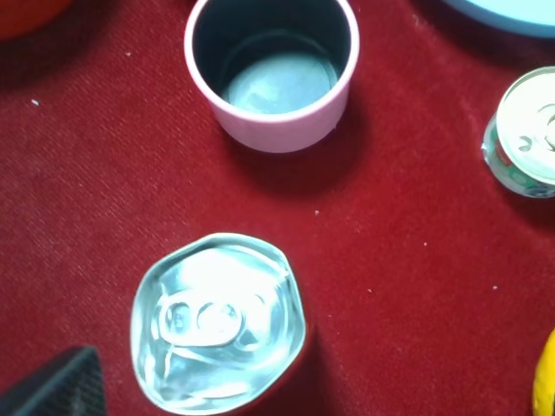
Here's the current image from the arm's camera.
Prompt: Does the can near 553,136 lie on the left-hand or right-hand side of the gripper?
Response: right

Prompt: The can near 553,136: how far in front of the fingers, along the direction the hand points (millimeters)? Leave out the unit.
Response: 206

